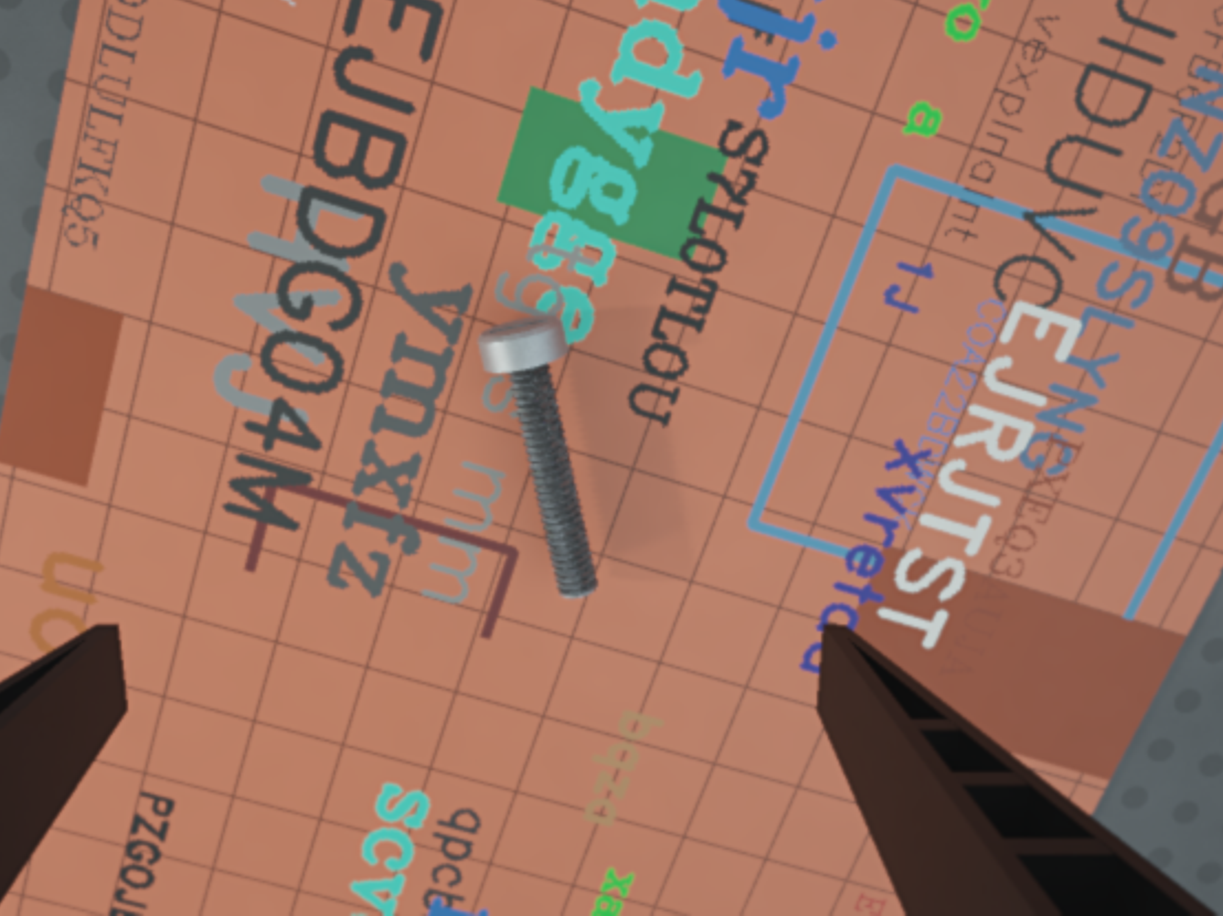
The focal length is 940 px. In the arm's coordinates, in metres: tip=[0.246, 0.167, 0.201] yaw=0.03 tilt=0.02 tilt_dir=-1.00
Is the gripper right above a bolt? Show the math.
Bolt: pixel (546, 451)
Going straight down, the gripper lands at: (502, 412)
Gap right in the image ≈ 0.012 m
Gap up in the image ≈ -0.006 m
Image right, in the arm's axes = (cos(yaw), sin(yaw)) = (cos(0.03), sin(0.03)) = (1.000, 0.030)
Image up, in the arm's axes = (-sin(yaw), cos(yaw)) = (-0.030, 1.000)
Move = gap right · image right + gap up · image up = 0.012 · (1.000, 0.030) + (-0.006) · (-0.030, 1.000) = (0.012, -0.006) m
Target = tip + move = (0.246, 0.167) + (0.012, -0.006) = (0.258, 0.161) m
Length of the move = √(0.012² + (-0.006)²) = 0.013 m
Lined up (within 0.02 m)? 0.013 < 0.02, so yes
